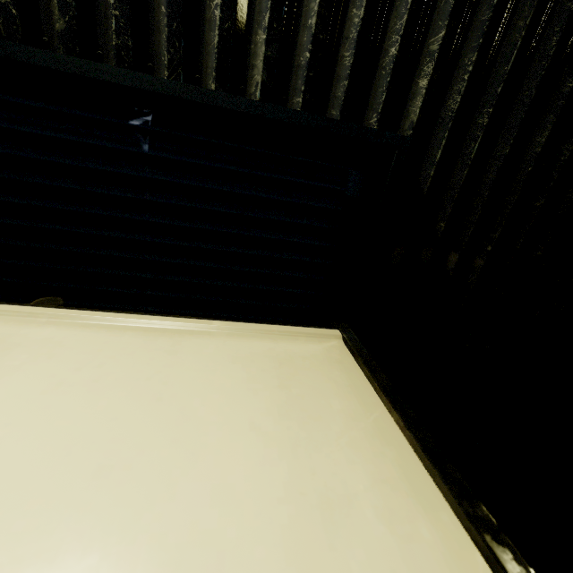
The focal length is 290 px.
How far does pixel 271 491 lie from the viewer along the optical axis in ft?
1.81

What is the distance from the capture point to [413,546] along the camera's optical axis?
1.65 feet

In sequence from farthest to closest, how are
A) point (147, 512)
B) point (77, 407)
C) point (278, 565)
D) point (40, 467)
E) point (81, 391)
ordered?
point (81, 391), point (77, 407), point (40, 467), point (147, 512), point (278, 565)

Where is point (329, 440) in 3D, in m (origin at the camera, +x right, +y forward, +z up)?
(0.10, 0.69, -0.37)

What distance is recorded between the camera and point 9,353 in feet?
2.58

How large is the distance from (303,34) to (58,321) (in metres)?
1.32

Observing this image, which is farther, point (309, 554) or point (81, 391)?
point (81, 391)

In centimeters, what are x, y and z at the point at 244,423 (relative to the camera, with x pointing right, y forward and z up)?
(-10, 69, -33)

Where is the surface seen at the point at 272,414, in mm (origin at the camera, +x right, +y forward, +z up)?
(-36, 737, -330)

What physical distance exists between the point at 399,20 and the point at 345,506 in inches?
60.2

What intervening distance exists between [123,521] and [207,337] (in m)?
0.60

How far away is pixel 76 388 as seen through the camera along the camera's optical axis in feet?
2.33

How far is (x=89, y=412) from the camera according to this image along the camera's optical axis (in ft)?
2.14

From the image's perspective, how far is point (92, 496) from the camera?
0.49 metres

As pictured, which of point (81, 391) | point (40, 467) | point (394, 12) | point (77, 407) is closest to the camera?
point (40, 467)

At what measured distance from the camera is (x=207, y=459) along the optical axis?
59 cm

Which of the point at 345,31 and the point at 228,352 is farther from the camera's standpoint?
the point at 345,31

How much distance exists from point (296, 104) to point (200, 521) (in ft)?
4.27

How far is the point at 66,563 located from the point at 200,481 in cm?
20

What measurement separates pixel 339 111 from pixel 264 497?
1.30m

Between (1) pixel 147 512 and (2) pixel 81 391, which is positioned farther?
(2) pixel 81 391

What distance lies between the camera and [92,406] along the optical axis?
67 centimetres

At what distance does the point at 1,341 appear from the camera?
0.83 metres
